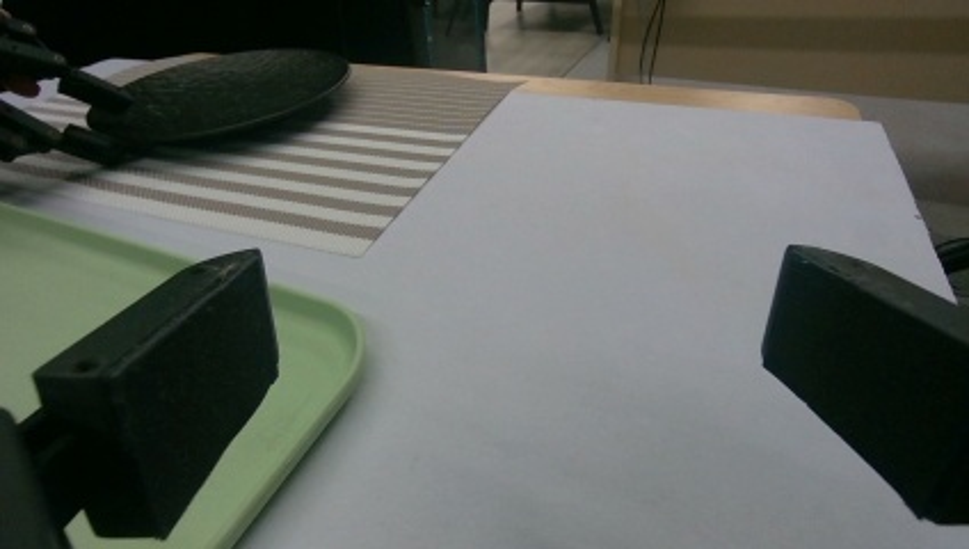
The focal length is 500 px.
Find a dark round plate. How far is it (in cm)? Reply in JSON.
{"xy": [215, 97], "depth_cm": 44.0}
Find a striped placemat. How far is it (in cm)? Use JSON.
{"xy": [311, 184], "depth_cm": 32.2}
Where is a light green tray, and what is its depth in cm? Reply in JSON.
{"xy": [76, 273], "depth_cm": 25.8}
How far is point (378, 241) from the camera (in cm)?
26.9
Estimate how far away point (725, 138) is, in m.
0.336
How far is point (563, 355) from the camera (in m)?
0.199
